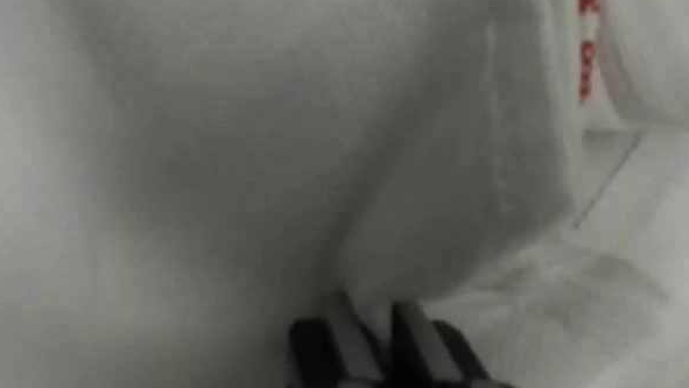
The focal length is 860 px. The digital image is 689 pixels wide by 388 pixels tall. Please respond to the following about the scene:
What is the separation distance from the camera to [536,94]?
0.525ft

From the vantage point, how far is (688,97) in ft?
0.582

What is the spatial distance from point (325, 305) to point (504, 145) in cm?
4.4

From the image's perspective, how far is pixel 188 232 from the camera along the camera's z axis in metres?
0.164

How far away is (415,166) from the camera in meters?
0.161

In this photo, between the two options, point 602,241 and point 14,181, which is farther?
point 602,241

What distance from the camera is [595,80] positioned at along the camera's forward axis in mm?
173

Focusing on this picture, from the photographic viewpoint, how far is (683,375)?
20.9 cm

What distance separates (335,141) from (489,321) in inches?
1.93

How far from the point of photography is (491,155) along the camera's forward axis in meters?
0.161

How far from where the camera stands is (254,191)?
0.530 feet

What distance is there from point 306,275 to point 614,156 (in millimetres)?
67

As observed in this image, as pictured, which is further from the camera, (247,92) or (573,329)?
(573,329)

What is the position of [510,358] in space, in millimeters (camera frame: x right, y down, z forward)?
(33, 34, 180)

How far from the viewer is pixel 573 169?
16.3cm

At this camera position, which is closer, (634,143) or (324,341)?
(324,341)

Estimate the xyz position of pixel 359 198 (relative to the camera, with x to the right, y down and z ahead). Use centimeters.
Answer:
(0.2, 0.1, 16.4)

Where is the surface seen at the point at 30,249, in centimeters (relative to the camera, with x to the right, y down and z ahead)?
(-6.2, 1.1, 16.3)

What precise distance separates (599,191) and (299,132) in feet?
0.217

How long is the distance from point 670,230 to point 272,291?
0.087 metres

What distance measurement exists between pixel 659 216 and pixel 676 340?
3.2 centimetres
